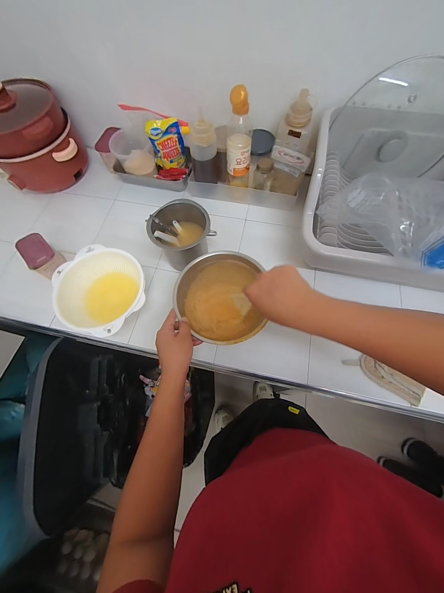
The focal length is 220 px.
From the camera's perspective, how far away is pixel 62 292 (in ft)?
1.567

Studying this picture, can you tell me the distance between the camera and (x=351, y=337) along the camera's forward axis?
26.1 centimetres

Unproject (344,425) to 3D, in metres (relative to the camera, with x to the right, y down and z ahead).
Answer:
(0.603, 0.636, 1.105)

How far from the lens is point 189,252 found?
513mm

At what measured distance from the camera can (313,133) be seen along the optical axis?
1.676ft

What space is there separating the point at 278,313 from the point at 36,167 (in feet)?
2.451

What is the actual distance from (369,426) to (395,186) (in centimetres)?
117.2

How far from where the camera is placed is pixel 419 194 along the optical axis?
545 mm

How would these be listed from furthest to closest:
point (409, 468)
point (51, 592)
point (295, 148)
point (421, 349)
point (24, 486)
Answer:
1. point (409, 468)
2. point (51, 592)
3. point (295, 148)
4. point (24, 486)
5. point (421, 349)

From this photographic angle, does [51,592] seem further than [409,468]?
No

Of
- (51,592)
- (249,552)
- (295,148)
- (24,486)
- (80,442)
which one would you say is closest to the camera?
(249,552)

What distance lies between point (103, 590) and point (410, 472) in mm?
1375

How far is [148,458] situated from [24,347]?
0.531m

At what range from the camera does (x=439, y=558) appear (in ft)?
0.475

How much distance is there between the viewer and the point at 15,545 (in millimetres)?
544

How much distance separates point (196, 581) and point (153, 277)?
1.651ft

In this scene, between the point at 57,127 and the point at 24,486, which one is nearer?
the point at 24,486

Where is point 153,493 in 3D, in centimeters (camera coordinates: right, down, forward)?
(-8.7, 25.2, 28.8)

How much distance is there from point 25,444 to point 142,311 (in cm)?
32.8

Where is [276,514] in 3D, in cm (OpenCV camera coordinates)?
(4.9, 19.7, 20.3)

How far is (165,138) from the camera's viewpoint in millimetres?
579

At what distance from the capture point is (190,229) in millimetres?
555

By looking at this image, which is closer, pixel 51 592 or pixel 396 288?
pixel 396 288
